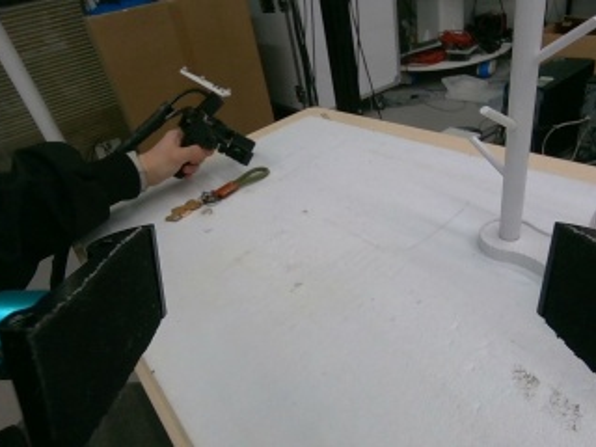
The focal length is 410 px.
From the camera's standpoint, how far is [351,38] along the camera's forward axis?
149.4 centimetres

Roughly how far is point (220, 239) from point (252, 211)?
0.070m

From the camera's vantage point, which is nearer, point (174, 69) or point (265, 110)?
point (174, 69)

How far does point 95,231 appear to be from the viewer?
0.635 meters

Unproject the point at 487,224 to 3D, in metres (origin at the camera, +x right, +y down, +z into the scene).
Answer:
(0.204, 0.001, 0.431)

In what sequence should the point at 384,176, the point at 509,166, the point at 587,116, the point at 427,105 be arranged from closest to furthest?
the point at 509,166, the point at 384,176, the point at 587,116, the point at 427,105

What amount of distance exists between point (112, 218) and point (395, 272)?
0.473m

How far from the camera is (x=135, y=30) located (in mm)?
1801

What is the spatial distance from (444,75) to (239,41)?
1.645 m

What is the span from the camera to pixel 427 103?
2.575m

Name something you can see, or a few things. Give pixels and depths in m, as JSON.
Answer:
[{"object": "key strap", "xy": [222, 192], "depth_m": 0.636}, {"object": "stand", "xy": [516, 121], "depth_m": 0.335}]

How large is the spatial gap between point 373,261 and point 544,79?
61.81 inches

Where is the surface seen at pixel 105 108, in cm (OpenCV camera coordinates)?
(-139.7, -83.1, 295.3)

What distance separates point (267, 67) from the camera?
8.088 feet

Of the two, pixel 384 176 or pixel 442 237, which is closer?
pixel 442 237

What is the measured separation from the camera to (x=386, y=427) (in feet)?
0.941

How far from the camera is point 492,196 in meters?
0.491

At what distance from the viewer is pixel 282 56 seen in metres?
2.311
